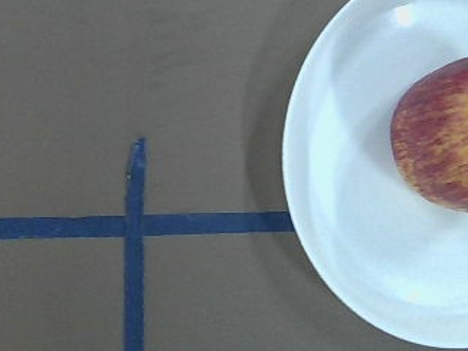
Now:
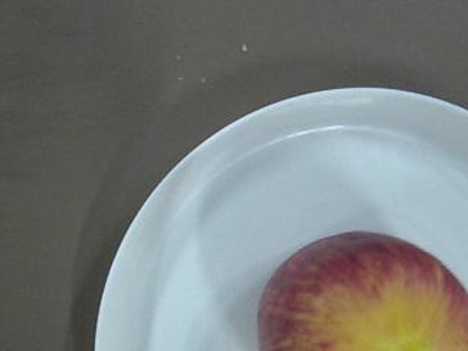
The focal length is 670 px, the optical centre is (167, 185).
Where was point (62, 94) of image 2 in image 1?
out of view
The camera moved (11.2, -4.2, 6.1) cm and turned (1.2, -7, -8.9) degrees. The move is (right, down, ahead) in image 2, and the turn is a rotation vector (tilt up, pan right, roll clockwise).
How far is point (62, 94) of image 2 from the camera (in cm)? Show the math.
In image 1: out of view, so can't triangulate
Estimated depth ≈ 25.1 cm
